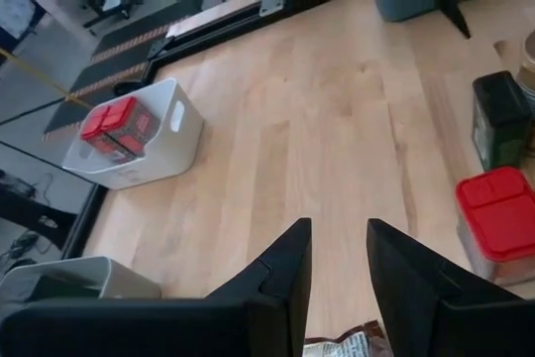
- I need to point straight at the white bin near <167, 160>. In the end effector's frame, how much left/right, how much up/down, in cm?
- Left: 21.9cm / down: 7.7cm
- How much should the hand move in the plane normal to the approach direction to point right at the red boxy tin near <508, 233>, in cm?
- Right: 12.2cm / down: 4.9cm
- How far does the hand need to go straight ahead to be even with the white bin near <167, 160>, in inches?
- About 14.2in
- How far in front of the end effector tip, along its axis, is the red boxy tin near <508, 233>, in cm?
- About 9.0cm
